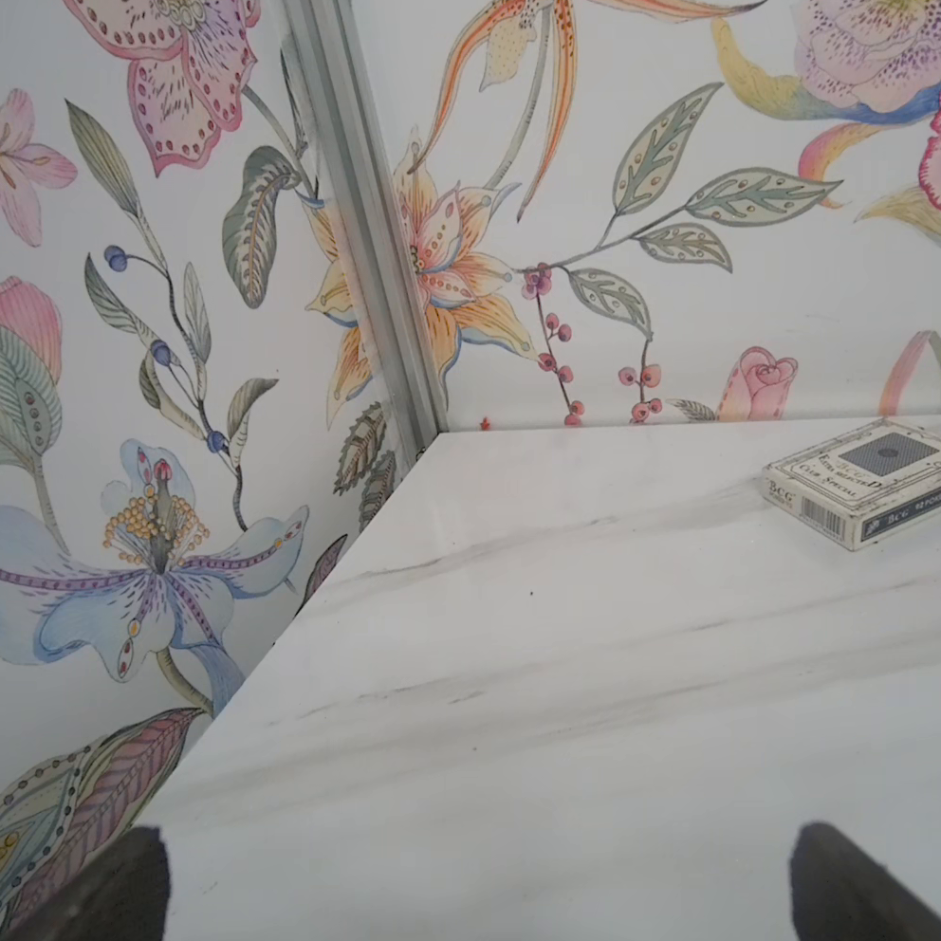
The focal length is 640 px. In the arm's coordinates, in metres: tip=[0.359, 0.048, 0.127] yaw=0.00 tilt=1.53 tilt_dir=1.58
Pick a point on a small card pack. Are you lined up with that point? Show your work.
Small card pack: pixel (882, 481)
Where the gripper would land if it went straight down: below the image
Error right in the image: about 0.192 m
Error up in the image: about 0.233 m
Image right, in the arm's axes = (cos(yaw), sin(yaw)) = (cos(0.00), sin(0.00)) = (1.000, 0.000)
Image up, in the arm's axes = (-sin(yaw), cos(yaw)) = (0.000, 1.000)
Move = error right * image right + error up * image up = 0.192 * (1.000, 0.000) + 0.233 * (0.000, 1.000) = (0.192, 0.233) m
New position = tip + move = (0.359, 0.048) + (0.192, 0.233) = (0.551, 0.281) m
Distance to move = sqrt(0.192^2 + 0.233^2) = 0.302 m
Lined up (within 0.02 m)? 0.302 >= 0.02, so no
